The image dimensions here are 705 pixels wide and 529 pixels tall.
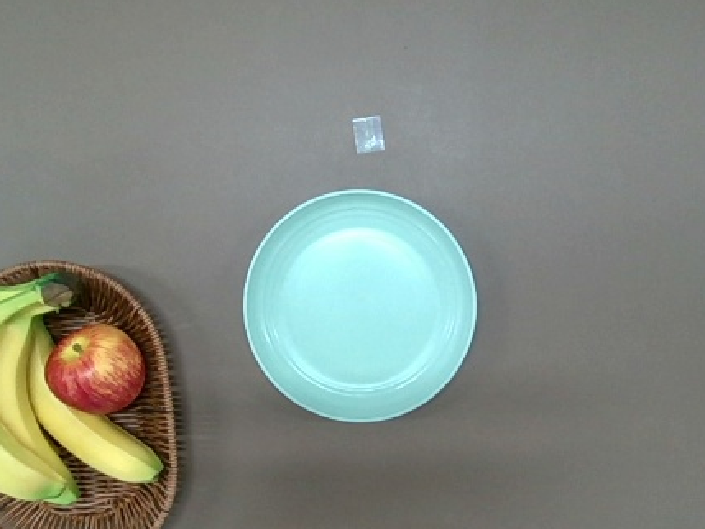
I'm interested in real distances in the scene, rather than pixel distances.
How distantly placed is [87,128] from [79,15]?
0.097 m

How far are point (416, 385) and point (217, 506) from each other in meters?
0.218

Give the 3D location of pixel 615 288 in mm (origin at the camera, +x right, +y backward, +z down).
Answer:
(226, -552, 21)

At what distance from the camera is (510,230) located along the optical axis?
0.555 meters

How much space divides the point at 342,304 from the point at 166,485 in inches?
8.77

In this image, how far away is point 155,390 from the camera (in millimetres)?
546

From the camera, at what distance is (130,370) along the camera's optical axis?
513 millimetres

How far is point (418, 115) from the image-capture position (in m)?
0.555

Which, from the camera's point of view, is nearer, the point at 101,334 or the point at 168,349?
the point at 101,334

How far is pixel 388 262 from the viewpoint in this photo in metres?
0.555

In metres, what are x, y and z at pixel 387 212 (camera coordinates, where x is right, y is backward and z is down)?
(0.029, -0.548, -0.043)

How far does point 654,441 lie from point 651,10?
365mm

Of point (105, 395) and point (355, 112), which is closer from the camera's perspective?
point (105, 395)

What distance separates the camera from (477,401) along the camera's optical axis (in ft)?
1.833

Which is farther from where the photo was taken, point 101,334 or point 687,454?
point 687,454

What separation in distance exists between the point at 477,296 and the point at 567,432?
14.6 centimetres

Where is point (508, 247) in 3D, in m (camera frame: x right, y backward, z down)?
(0.134, -0.555, -0.014)

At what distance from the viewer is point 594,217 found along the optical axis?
0.551m

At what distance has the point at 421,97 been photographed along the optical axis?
21.83 inches

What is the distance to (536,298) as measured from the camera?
0.555 meters

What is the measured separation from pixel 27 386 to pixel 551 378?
0.449 m
